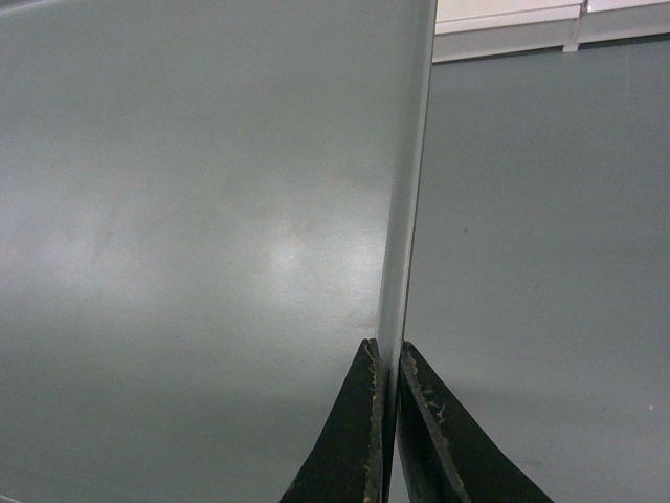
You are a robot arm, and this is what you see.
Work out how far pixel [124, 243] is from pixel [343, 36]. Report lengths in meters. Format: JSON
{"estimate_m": 0.103}
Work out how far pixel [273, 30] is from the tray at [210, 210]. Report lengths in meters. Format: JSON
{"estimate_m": 0.074}
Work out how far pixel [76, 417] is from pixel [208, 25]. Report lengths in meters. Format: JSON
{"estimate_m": 0.150}
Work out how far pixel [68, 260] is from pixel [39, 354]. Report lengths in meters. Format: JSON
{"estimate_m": 0.033}
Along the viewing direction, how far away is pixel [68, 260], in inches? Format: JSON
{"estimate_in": 5.8}
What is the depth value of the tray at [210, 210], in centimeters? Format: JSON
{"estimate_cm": 13.6}
